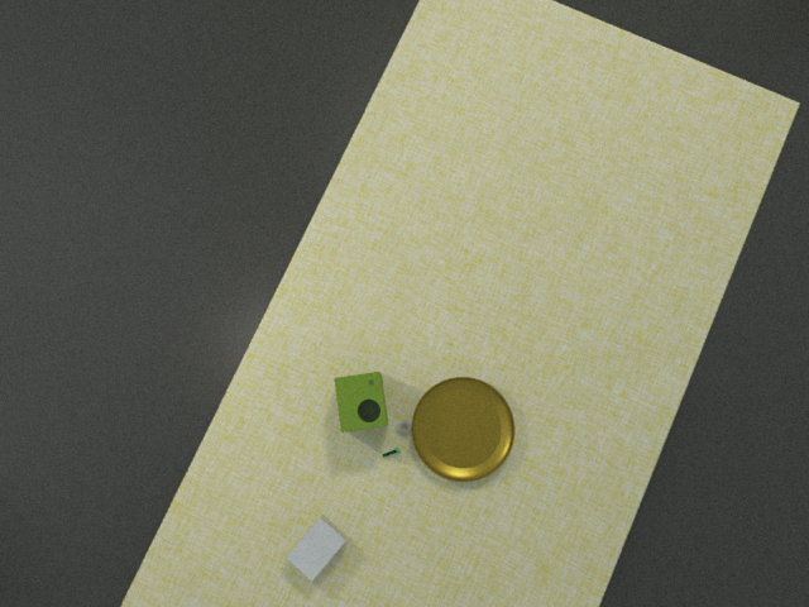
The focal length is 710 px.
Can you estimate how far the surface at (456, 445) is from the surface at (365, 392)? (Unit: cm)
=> 15.9
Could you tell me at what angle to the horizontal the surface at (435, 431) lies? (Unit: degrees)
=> 0
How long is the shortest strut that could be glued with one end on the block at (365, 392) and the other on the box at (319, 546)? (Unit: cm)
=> 11.9
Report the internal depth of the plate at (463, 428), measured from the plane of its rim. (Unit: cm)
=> 1.1
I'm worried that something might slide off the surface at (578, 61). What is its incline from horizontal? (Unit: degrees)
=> 0
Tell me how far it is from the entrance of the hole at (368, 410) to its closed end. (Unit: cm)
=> 4.7
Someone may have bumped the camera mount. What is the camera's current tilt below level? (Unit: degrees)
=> 81
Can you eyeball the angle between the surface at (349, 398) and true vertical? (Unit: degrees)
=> 90
